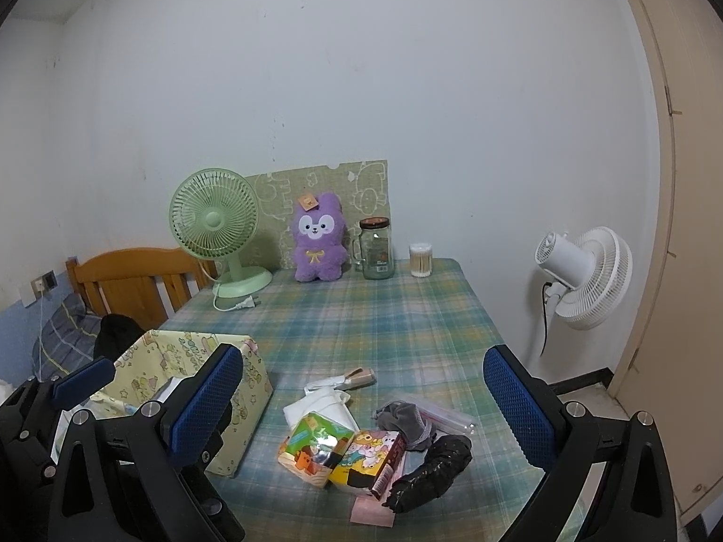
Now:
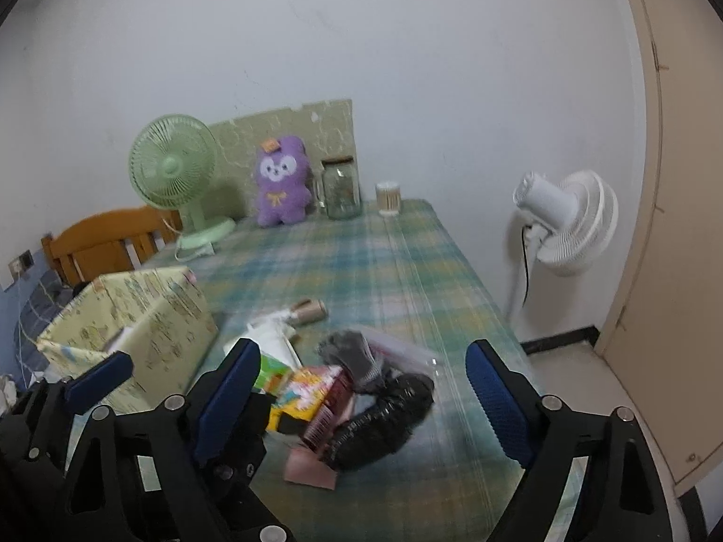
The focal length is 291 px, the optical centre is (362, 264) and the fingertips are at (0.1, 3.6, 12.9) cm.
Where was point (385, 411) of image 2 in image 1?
[438, 468]
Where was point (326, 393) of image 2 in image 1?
[387, 453]
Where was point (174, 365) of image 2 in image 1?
[241, 426]
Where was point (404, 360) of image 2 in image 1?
[446, 424]
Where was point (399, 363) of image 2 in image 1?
[442, 426]
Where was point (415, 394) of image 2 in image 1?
[459, 454]
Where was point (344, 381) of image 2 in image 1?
[400, 443]
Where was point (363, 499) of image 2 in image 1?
[414, 534]
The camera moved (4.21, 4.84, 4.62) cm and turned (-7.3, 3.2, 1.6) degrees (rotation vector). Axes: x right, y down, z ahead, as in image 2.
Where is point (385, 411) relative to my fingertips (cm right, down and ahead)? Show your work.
Same point in image 1: (438, 468)
Lens distortion: too large to triangulate
Estimated depth ≈ 18.0 cm
Right of the camera ≈ 1.6 cm
Down from the camera ≈ 10.0 cm
From the fingertips = (right, down, depth) − fingertips = (1.6, 10.0, 18.0) − (0.1, 3.6, 12.9) = (1.5, 6.4, 5.1) cm
Between the fingers? no
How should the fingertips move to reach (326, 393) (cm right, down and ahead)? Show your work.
Same point in image 1: (387, 453)
Lens distortion: too large to triangulate
Estimated depth ≈ 20.4 cm
Right of the camera ≈ -2.8 cm
Down from the camera ≈ 9.8 cm
From the fingertips = (right, down, depth) − fingertips = (-2.8, 9.8, 20.4) − (0.1, 3.6, 12.9) = (-2.9, 6.2, 7.5) cm
Between the fingers? no
